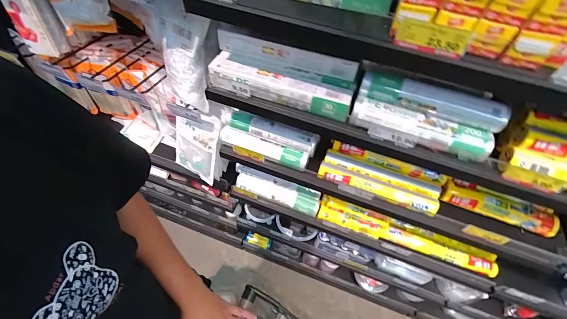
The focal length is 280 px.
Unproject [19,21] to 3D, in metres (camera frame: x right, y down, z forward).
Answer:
(-0.785, -0.409, 0.823)

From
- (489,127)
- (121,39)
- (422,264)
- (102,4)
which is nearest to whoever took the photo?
(489,127)

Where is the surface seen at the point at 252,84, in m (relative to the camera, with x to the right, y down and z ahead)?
(-0.065, -0.159, 0.585)

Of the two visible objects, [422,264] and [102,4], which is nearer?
[102,4]

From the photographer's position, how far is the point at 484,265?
2.826 feet

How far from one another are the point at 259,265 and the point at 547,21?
1479 mm

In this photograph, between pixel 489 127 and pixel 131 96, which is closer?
pixel 489 127

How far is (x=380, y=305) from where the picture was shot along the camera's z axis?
4.756 feet

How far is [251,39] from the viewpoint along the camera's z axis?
0.59 meters

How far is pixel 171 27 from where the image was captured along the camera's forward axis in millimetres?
653

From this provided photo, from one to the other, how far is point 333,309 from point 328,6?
1395mm

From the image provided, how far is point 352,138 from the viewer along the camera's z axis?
57.9 centimetres

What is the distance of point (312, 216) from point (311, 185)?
0.21 m

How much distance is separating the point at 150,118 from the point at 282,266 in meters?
1.01

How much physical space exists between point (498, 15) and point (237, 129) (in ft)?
1.95

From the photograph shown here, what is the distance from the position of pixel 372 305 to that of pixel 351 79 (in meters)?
1.31

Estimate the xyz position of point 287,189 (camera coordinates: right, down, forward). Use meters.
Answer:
(0.013, 0.101, 0.945)

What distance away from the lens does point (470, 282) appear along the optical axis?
0.88 meters

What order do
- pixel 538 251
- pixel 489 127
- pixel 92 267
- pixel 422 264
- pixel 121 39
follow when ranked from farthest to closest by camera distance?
1. pixel 121 39
2. pixel 422 264
3. pixel 538 251
4. pixel 489 127
5. pixel 92 267

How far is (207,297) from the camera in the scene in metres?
0.55

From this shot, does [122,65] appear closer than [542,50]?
No

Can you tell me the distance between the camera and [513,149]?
50.7 cm

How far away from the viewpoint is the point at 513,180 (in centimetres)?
51.7
